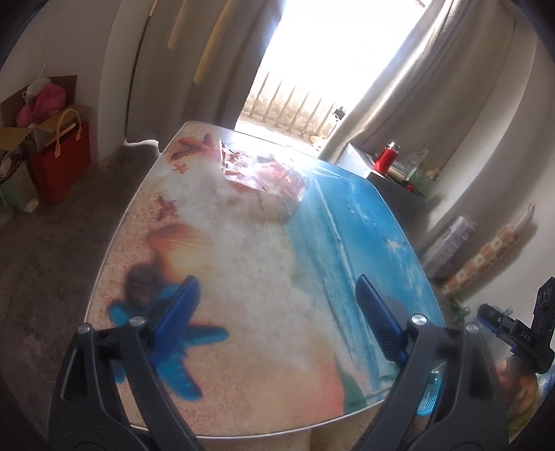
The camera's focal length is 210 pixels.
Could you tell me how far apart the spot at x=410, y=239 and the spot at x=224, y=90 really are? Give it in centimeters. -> 156.5 cm
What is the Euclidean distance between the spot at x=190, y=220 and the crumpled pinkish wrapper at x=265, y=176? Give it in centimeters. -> 13.4 cm
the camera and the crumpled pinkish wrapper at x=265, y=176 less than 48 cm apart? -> yes
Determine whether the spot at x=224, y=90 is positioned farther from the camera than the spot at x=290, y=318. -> yes
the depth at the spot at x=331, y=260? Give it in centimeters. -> 31.7 cm
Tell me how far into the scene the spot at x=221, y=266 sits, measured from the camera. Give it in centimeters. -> 23.3 cm
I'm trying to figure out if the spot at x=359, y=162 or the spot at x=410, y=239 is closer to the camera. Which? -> the spot at x=359, y=162
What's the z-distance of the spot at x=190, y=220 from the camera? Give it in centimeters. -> 25.9 cm
